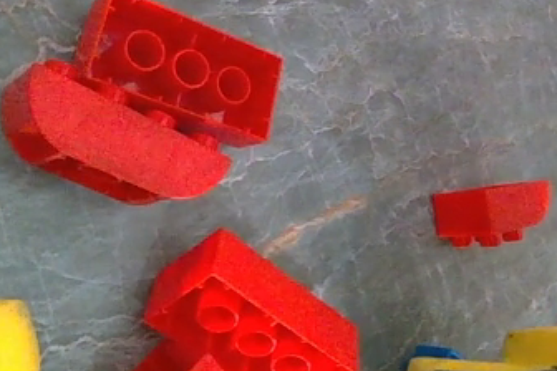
the red bricks at (254, 318) side-to-side offset from the gripper axis	Left by 30 mm
gripper advance needed to reach the red bricks at (254, 318)	81 mm
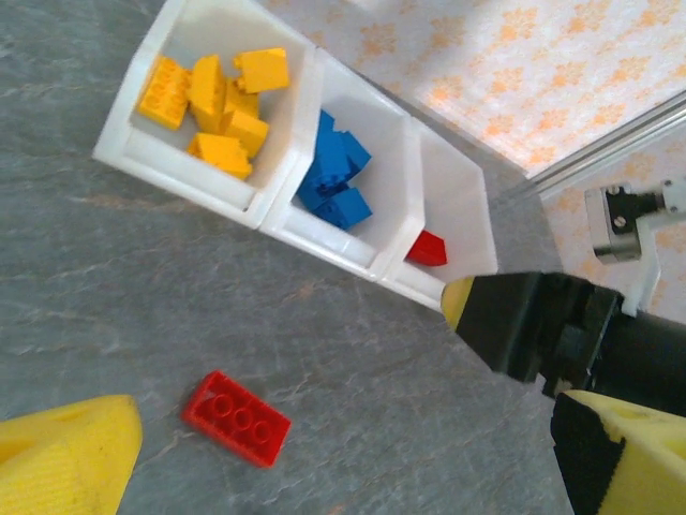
the flat red lego side-to-side offset from the gripper axis	Left by 68 mm
gripper advance needed to reach the flat red lego	127 mm
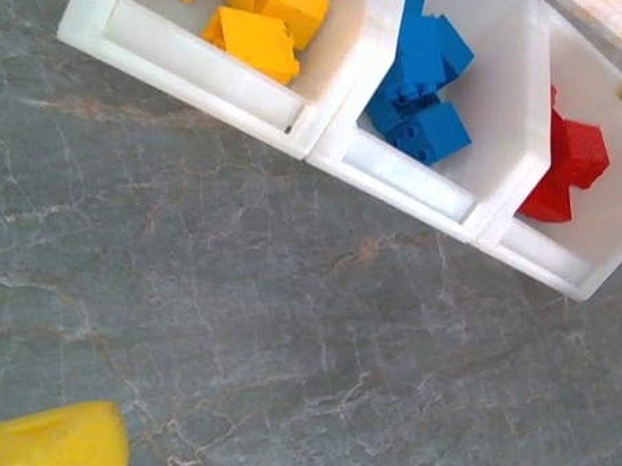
the tray at (398, 179) side-to-side offset from the gripper axis	Right by 7 mm
gripper advance needed to reach the tray at (398, 179)	213 mm
